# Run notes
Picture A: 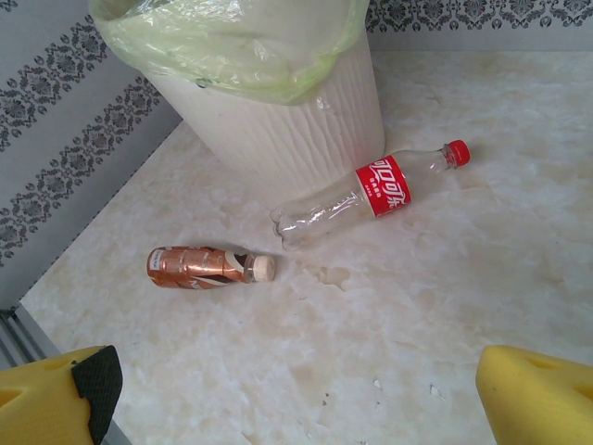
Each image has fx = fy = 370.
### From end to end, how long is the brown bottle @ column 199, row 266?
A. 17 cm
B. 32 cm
A. 17 cm

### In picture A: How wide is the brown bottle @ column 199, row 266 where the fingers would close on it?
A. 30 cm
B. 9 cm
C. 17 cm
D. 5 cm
D. 5 cm

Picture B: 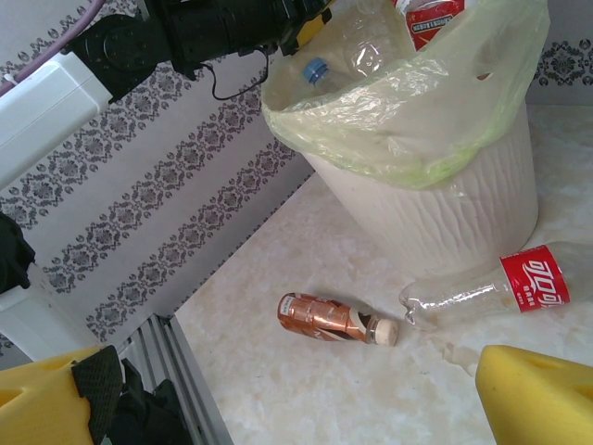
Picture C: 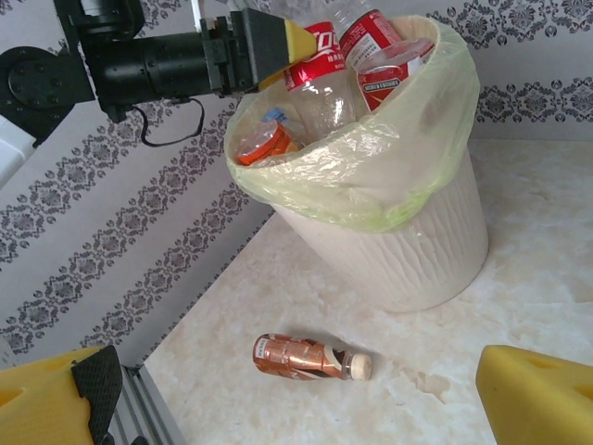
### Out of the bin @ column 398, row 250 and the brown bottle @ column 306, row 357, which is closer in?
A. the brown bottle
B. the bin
B. the bin

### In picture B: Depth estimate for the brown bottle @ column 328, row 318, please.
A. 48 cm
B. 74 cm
A. 48 cm

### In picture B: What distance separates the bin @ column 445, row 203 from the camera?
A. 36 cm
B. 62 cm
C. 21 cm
A. 36 cm

